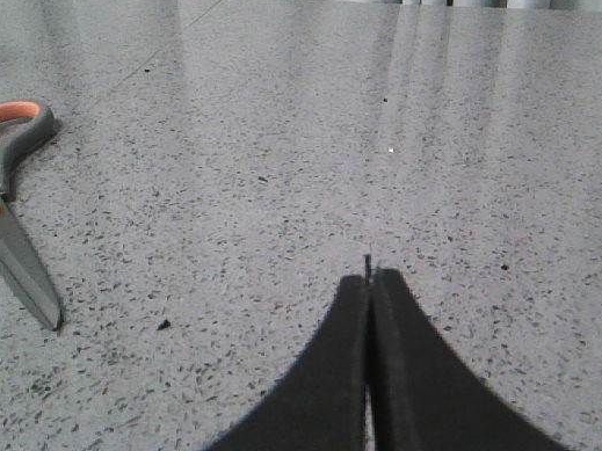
the scissors at column 19, row 264 lateral offset (cm; use signs: + is right): -13.5
